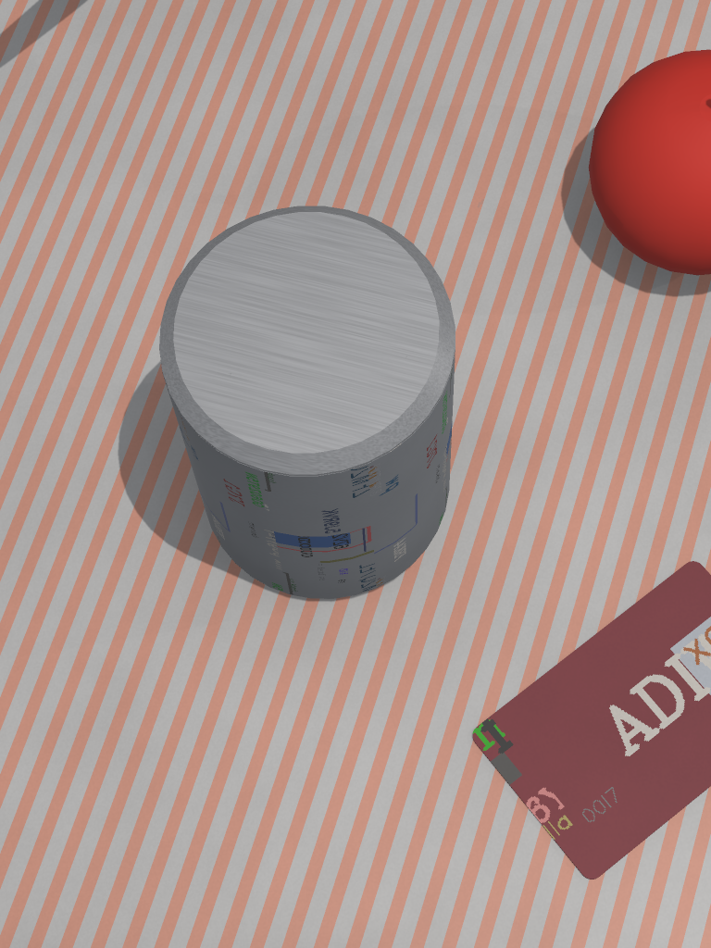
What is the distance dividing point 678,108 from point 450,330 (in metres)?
0.123

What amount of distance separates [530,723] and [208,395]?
0.486 feet

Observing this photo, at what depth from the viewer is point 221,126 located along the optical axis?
24.19 inches

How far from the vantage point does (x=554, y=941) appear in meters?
0.518

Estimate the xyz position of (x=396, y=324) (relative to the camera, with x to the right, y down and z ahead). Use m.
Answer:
(0.010, -0.037, 0.465)

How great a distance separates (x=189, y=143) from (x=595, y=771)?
0.241 metres

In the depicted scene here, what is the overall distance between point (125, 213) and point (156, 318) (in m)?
0.039

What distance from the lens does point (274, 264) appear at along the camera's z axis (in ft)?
1.550

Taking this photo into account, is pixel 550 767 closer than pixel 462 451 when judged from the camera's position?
Yes

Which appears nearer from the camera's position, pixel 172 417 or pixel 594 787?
pixel 594 787

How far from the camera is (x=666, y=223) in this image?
0.547 m

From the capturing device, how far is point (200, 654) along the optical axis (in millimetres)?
551

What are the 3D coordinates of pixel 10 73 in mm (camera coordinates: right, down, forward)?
(-114, -133, 624)

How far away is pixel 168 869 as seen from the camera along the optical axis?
20.82 inches

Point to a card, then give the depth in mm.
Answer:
[616, 727], 538 mm

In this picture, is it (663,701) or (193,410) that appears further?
(663,701)

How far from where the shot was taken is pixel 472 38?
0.623 meters

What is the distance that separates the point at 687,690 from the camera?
0.542m
